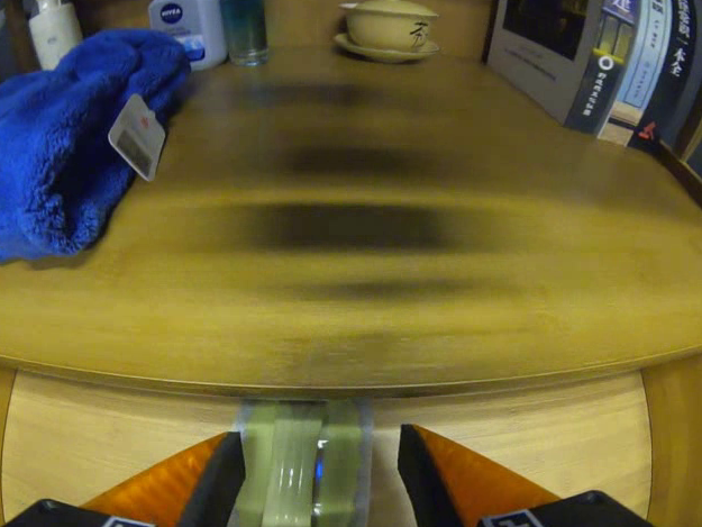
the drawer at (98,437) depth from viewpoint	16.6cm
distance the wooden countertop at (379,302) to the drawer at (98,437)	20.9cm
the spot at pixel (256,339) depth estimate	9.9cm
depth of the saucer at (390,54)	25.0cm
